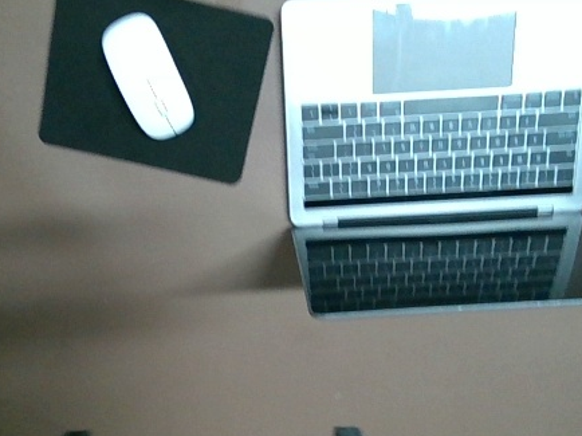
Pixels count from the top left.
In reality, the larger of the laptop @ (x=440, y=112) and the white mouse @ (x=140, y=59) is the laptop.
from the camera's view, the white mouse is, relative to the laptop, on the left.
